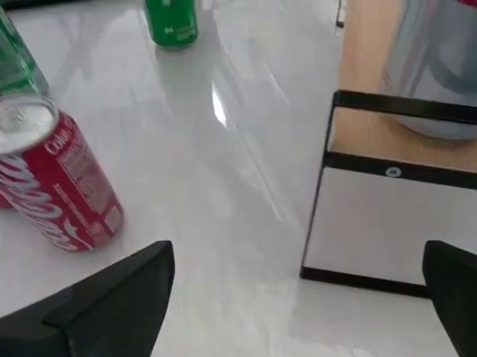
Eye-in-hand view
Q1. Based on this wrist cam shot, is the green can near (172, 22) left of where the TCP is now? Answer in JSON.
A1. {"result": true}

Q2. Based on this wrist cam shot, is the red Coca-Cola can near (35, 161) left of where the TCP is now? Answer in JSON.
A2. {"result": true}

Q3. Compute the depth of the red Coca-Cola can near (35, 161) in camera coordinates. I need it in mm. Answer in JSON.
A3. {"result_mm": 220}

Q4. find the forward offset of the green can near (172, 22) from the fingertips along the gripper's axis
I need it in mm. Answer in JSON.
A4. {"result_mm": 406}

